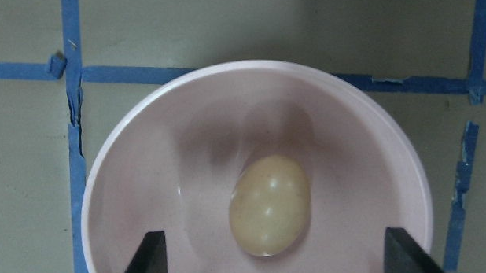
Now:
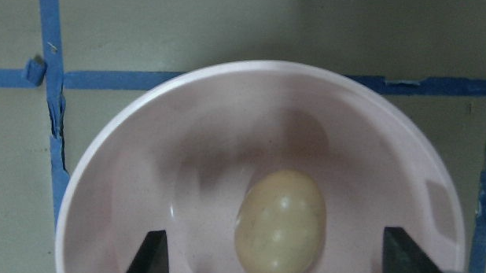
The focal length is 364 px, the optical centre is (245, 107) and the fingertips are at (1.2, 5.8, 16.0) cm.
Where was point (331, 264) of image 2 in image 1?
[317, 240]
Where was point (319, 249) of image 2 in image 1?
[305, 226]
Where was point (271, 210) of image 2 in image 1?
[262, 190]
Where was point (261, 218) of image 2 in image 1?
[252, 197]
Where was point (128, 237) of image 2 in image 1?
[140, 214]
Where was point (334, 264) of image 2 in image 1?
[320, 240]
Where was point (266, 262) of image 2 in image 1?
[256, 236]
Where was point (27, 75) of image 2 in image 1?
[49, 69]
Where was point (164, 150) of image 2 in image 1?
[173, 138]
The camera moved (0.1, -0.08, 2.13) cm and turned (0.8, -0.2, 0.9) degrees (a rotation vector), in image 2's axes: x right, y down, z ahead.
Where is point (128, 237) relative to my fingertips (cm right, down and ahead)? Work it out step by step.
In image 1: (140, 214)
Lens distortion: small
With the camera's turn undone = (140, 214) rotated by (-0.8, 0.2, -0.9) degrees = (143, 221)
Parallax in y = 221 - 237 = -16 px
Pixels from centre = 221 - 107 = 114 px
Depth = (focal length * move down - pixels from centre * move ahead) / parallax = (364 * (-0.08) - 114 * 2.13) / (-16) = (-29.12 - 242.82) / (-16) = -271.94 / (-16) = 17.0 cm
Right of the camera = (x - centre x) * depth / focal length = (128 - 245) * 17.0 / 364 = -5.5 cm
Down from the camera = (y - centre y) * depth / focal length = (237 - 107) * 17.0 / 364 = 6.1 cm
From the fingertips = (right, down, depth) - fingertips = (-5.5, 6.1, 17.0) - (1.2, 5.8, 16.0) = (-6.7, 0.3, 1.0) cm
Is that point where the fingertips would close? no
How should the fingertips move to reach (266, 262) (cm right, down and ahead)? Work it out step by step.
In image 1: (256, 236)
Lens distortion: small
With the camera's turn undone = (256, 236) rotated by (-0.8, 0.2, -0.9) degrees = (259, 242)
Parallax in y = 242 - 262 = -20 px
Pixels from centre = 242 - 107 = 135 px
Depth = (focal length * move down - pixels from centre * move ahead) / parallax = (364 * (-0.08) - 135 * 2.13) / (-20) = (-29.12 - 287.55) / (-20) = -316.67 / (-20) = 15.8 cm
Right of the camera = (x - centre x) * depth / focal length = (266 - 245) * 15.8 / 364 = 0.9 cm
Down from the camera = (y - centre y) * depth / focal length = (262 - 107) * 15.8 / 364 = 6.7 cm
From the fingertips = (right, down, depth) - fingertips = (0.9, 6.7, 15.8) - (1.2, 5.8, 16.0) = (-0.3, 0.9, -0.2) cm
Is that point where the fingertips would close? yes
